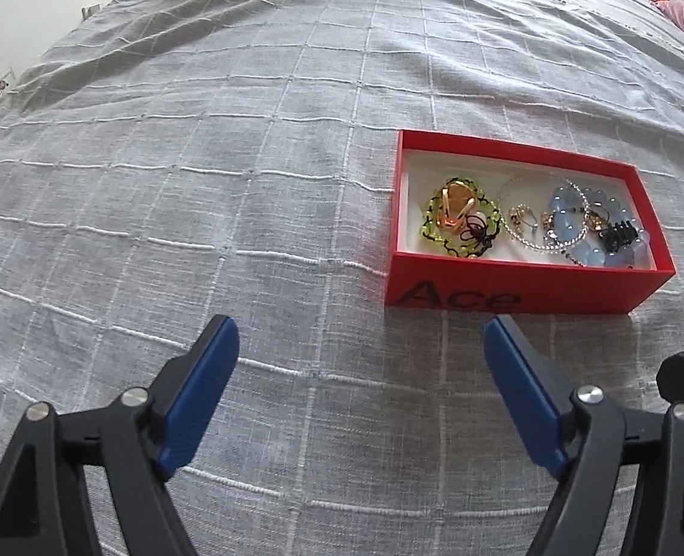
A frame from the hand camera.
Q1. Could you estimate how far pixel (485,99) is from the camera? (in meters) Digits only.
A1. 0.314

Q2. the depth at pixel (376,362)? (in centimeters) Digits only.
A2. 20.2

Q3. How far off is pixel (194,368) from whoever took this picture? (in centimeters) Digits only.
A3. 8.5

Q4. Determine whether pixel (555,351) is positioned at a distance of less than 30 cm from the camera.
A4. Yes

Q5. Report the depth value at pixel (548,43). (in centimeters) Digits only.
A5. 38.2

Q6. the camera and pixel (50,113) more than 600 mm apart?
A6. No

